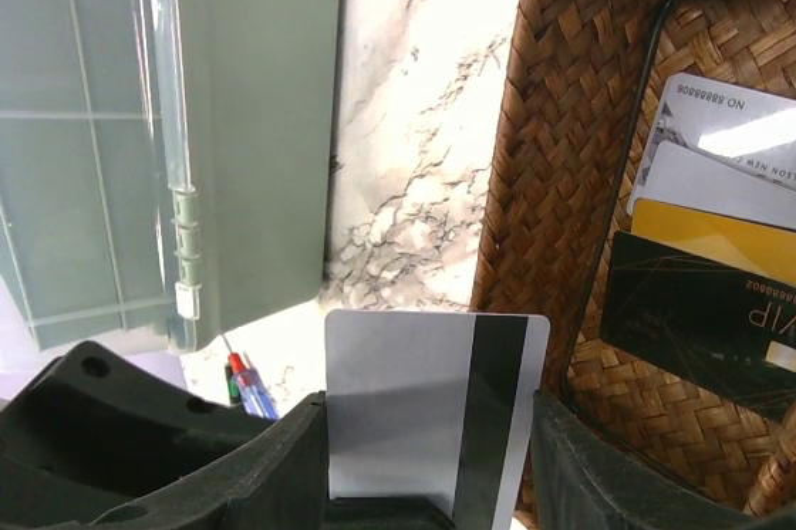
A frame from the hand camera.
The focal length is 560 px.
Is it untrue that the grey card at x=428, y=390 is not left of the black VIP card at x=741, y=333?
yes

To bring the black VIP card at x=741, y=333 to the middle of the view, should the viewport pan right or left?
right

